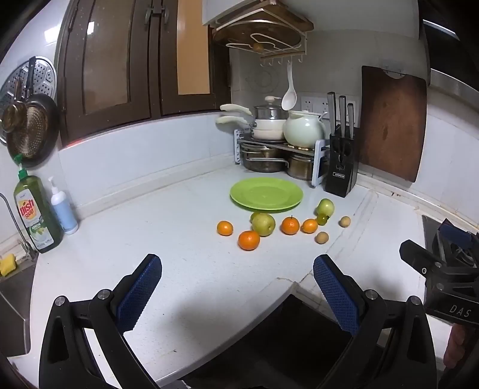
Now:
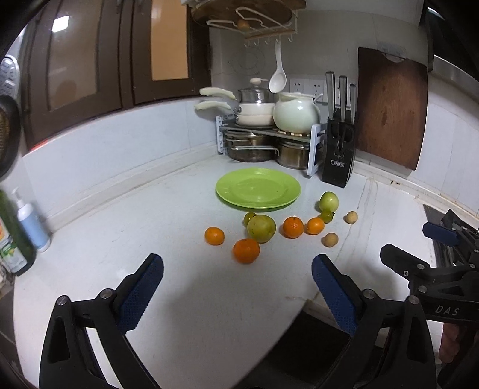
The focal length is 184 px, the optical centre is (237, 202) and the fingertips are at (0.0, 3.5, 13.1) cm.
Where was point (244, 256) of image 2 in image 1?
[246, 244]
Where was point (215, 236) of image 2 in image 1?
[225, 228]
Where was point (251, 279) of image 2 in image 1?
[250, 262]
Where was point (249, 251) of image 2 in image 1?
[251, 240]
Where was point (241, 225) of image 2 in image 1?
[248, 222]
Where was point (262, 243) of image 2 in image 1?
[263, 236]
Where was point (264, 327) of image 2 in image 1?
[255, 300]
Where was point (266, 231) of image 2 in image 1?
[267, 226]
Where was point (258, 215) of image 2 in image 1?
[262, 214]
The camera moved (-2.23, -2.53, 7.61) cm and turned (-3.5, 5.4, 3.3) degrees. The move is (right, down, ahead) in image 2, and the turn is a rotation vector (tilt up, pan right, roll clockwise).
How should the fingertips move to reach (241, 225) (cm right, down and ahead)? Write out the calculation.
Match in image 1: (248, 222)
Lens distortion: small
With the camera's turn undone = (248, 222) rotated by (3.5, -5.4, -3.3) degrees = (231, 211)
Shift in y = 211 − 225 = -14 px
Pixels from centre = 211 − 202 = 9 px
Depth = (focal length × move down − pixels from centre × move ahead) ÷ shift = (184 × (-2.53) − 9 × 7.61) ÷ (-14) = (-465.52 − 68.49) ÷ (-14) = -534.01 ÷ (-14) = 38.1 cm
Right of the camera = (x − centre x) × depth ÷ focal length = (241 − 237) × 38.1 ÷ 184 = 0.8 cm
Down from the camera = (y − centre y) × depth ÷ focal length = (225 − 202) × 38.1 ÷ 184 = 4.8 cm
From the fingertips = (right, down, depth) − fingertips = (0.8, 4.8, 38.1) − (0.0, 3.5, 13.1) = (0.8, 1.3, 25.0) cm
If I closed now, would that point be between the fingertips? no
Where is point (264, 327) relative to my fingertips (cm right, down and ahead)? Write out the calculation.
Match in image 1: (255, 300)
Lens distortion: too large to triangulate
Depth by eye ≈ 19.2 cm
Right of the camera ≈ 3.4 cm
Down from the camera ≈ 15.8 cm
From the fingertips = (right, down, depth) − fingertips = (3.4, 15.8, 19.2) − (0.0, 3.5, 13.1) = (3.4, 12.3, 6.1) cm
If I closed now, would that point be between the fingertips? no
